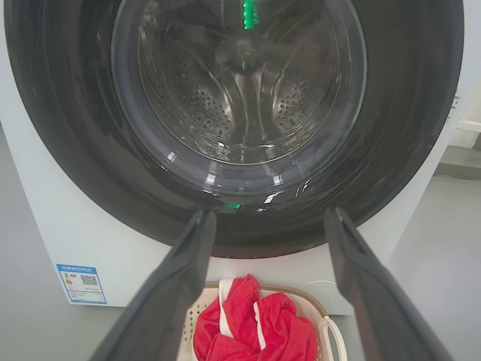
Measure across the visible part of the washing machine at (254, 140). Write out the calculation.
Real size ≈ 60.8 cm
Opposite edges: (7, 140), (447, 140)
Size in the image = 447 - 7 = 440 px
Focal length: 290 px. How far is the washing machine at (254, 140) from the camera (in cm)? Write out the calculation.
Distance from the camera = focal length · real size / size in the image = 290 · 60.8 / 440 = 40.1 cm
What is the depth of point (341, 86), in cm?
36.3
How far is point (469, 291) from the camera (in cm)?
74.3
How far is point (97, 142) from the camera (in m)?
0.358
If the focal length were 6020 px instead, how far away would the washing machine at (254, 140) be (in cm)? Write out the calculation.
Distance from the camera = focal length · real size / size in the image = 6020 · 60.8 / 440 = 831.9 cm
